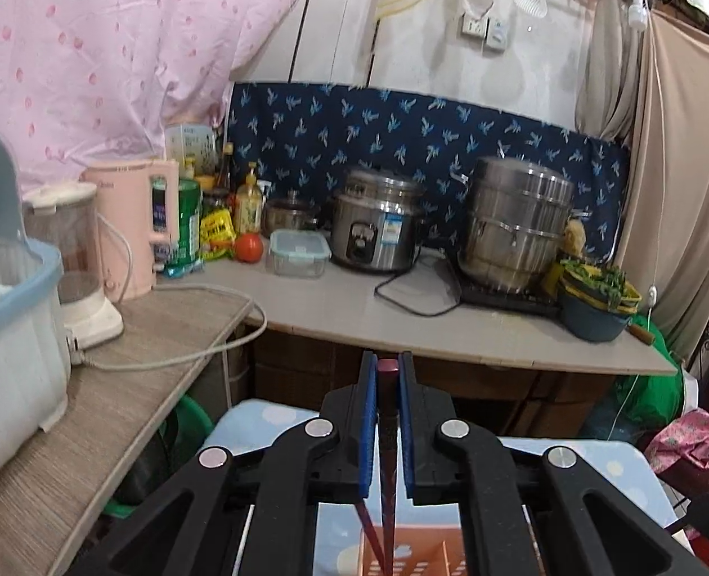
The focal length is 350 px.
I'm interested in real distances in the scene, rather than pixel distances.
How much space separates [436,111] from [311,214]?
1.678 feet

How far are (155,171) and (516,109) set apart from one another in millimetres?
1153

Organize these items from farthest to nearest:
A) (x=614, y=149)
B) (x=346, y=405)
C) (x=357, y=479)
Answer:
(x=614, y=149) > (x=346, y=405) > (x=357, y=479)

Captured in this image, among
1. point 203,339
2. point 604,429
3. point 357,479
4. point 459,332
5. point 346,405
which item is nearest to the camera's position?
point 357,479

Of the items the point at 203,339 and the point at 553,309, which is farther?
the point at 553,309

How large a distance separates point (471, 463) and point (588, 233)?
3.926 ft

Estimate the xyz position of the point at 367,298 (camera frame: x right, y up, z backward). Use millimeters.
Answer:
(28, -25, -777)

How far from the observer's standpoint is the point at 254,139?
109.0 cm

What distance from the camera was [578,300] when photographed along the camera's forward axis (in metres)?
0.698

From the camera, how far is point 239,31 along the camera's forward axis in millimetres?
787

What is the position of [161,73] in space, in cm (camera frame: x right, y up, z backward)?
(-52.1, 54.3, -67.1)

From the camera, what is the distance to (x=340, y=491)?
64 mm

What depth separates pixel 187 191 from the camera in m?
0.654

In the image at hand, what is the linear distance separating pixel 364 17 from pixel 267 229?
832mm

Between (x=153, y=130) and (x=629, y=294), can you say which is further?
(x=153, y=130)

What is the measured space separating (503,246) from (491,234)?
0.041 m

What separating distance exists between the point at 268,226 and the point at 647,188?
126.6cm

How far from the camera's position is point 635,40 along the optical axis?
2.207ft

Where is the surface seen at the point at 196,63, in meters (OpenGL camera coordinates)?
(-0.468, 0.621, -0.754)

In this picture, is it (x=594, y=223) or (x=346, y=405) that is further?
(x=594, y=223)

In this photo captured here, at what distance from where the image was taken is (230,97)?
3.341 ft

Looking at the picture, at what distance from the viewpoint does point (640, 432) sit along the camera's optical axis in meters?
0.754

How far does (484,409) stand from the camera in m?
0.924
